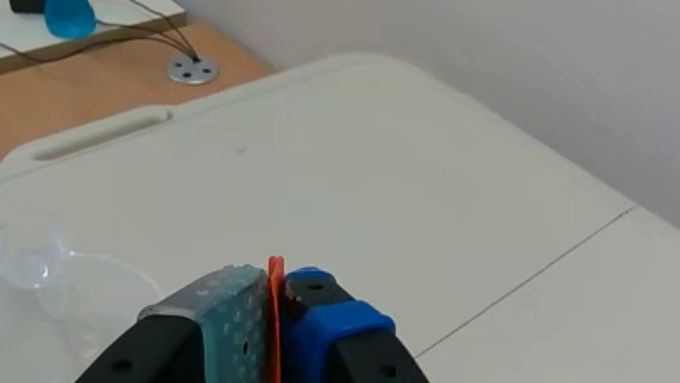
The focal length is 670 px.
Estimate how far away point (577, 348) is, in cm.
37.9
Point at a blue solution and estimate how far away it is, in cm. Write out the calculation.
Pixel: (70, 16)
Endpoints: (44, 4), (88, 4)
Apparent size = 88 - 44 = 44 px
True size ≈ 6.0 cm
Distance = focal length × true size / apparent size = 670 × 6.0 / 44 = 91.4 cm
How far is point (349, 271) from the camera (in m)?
0.402
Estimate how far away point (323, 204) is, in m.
0.442
